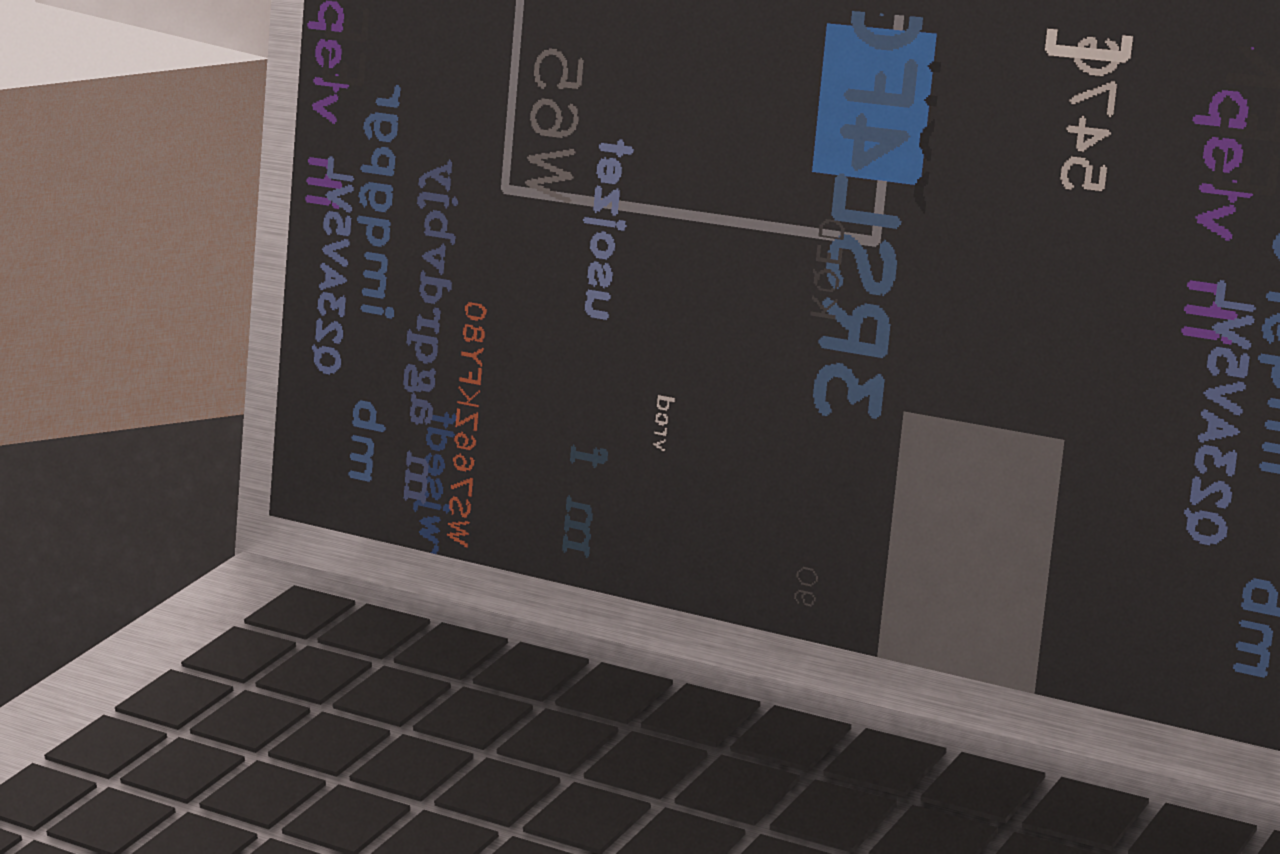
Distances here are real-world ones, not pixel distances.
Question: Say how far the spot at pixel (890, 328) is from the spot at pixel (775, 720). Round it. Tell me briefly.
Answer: Around 3 in, point to point.

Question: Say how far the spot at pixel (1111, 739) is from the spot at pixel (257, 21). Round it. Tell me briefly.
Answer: Around 158 in, point to point.

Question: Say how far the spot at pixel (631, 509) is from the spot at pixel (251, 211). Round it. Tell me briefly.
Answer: Around 126 in, point to point.

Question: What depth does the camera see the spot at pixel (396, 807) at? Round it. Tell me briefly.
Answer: Roughly 18 in.

